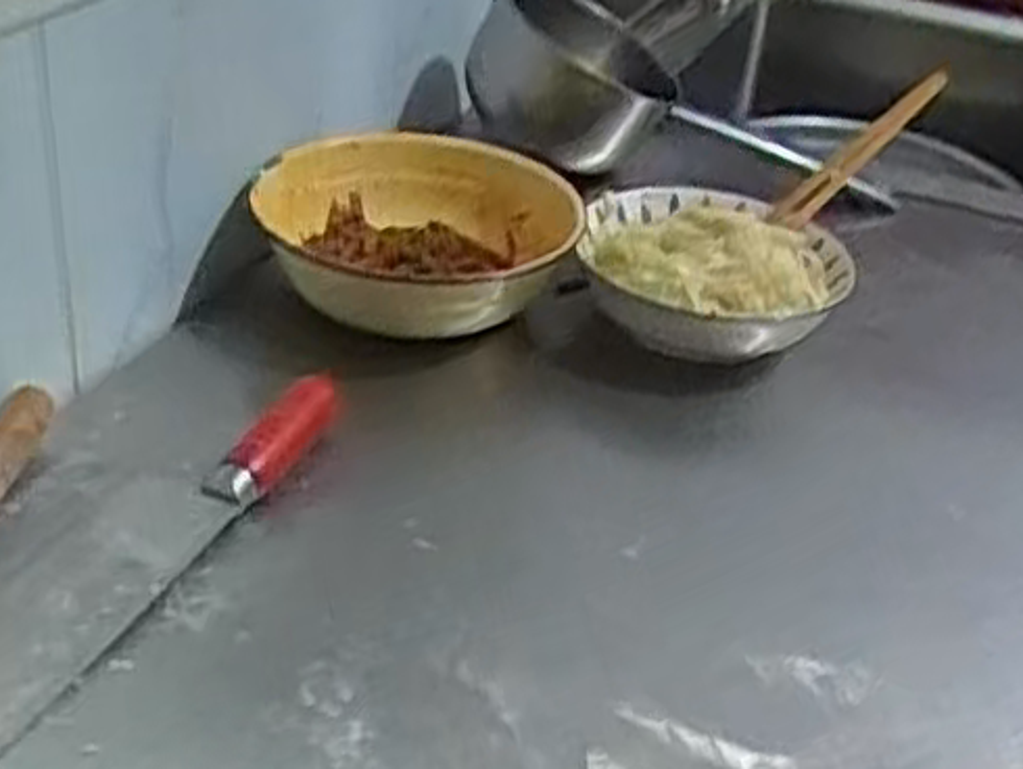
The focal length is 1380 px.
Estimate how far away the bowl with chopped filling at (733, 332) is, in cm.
90.1
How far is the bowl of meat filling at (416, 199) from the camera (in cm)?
90.6
